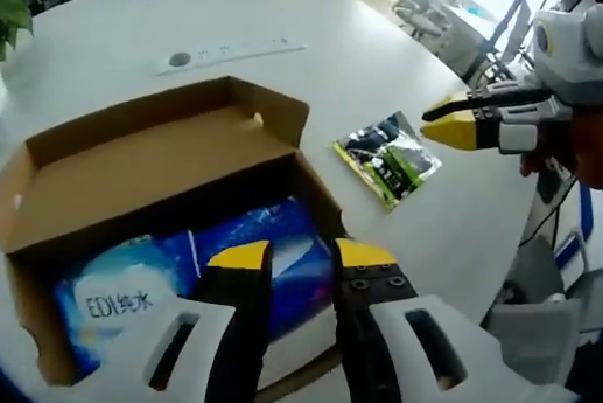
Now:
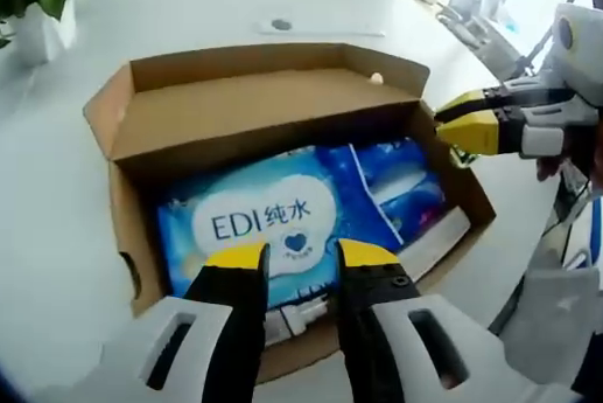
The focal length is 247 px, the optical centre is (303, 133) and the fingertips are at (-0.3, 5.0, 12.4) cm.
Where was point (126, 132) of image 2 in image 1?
[21, 222]
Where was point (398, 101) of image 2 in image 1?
[273, 156]
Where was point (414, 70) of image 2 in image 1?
[291, 108]
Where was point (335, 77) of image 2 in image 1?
[216, 124]
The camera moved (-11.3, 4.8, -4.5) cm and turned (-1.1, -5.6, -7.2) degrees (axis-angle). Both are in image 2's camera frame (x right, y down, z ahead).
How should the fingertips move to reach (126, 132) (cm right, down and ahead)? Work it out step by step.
Same point in image 1: (21, 222)
Lens distortion: too large to triangulate
Depth by eye: about 15.5 cm
Right of the camera: about -13.7 cm
Down from the camera: about -0.1 cm
From the fingertips = (right, down, depth) - fingertips = (-13.7, -0.1, 15.5) - (-0.3, 5.0, 12.4) = (-13.4, -5.1, 3.1) cm
If I closed now, would that point be between the fingertips? no
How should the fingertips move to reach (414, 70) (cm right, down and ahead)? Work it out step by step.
Same point in image 1: (291, 108)
Lens distortion: too large to triangulate
Depth by eye: about 25.8 cm
Right of the camera: about 12.9 cm
Down from the camera: about -7.3 cm
From the fingertips = (right, down, depth) - fingertips = (12.9, -7.3, 25.8) - (-0.3, 5.0, 12.4) = (13.2, -12.3, 13.4) cm
If I closed now, would that point be between the fingertips? no
